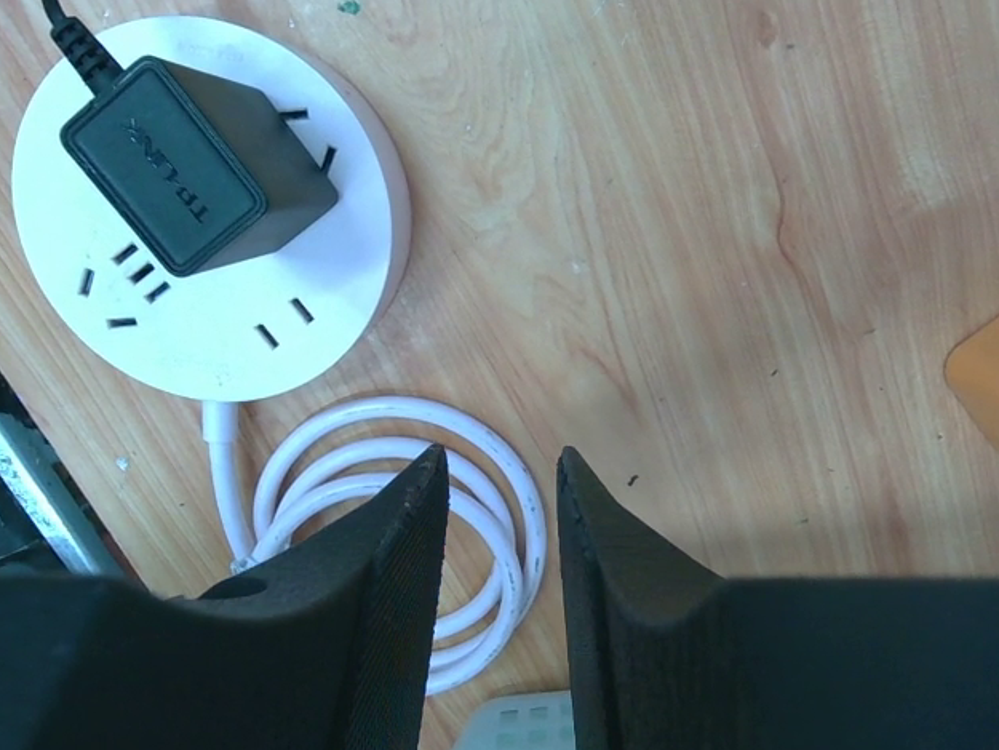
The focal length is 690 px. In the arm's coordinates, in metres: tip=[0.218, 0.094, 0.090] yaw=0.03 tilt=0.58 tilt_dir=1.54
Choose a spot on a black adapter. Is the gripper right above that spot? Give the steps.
Black adapter: pixel (184, 146)
Going straight down, the gripper lands at: (501, 365)
Error right in the image ≈ -0.058 m
Error up in the image ≈ 0.065 m
Image right, in the arm's axes = (cos(yaw), sin(yaw)) = (cos(0.03), sin(0.03)) = (1.000, 0.030)
Image up, in the arm's axes = (-sin(yaw), cos(yaw)) = (-0.030, 1.000)
Move = error right · image right + error up · image up = -0.058 · (1.000, 0.030) + 0.065 · (-0.030, 1.000) = (-0.060, 0.063) m
Goal = tip + move = (0.218, 0.094) + (-0.060, 0.063) = (0.158, 0.157) m
Distance to move = √((-0.060)² + 0.063²) = 0.087 m
Lined up (within 0.02 m)? 0.087 ≥ 0.02, so no
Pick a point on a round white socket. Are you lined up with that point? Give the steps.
Round white socket: pixel (232, 333)
Going straight down, the gripper lands at: (501, 365)
Error right in the image ≈ -0.073 m
Error up in the image ≈ 0.018 m
Image right, in the arm's axes = (cos(yaw), sin(yaw)) = (cos(0.03), sin(0.03)) = (1.000, 0.030)
Image up, in the arm's axes = (-sin(yaw), cos(yaw)) = (-0.030, 1.000)
Move = error right · image right + error up · image up = -0.073 · (1.000, 0.030) + 0.018 · (-0.030, 1.000) = (-0.074, 0.016) m
Goal = tip + move = (0.218, 0.094) + (-0.074, 0.016) = (0.144, 0.110) m
Distance to move = √((-0.074)² + 0.016²) = 0.076 m
Lined up (within 0.02 m)? 0.076 ≥ 0.02, so no
